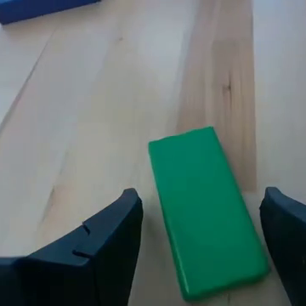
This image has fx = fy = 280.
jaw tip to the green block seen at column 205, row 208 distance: 1.3cm
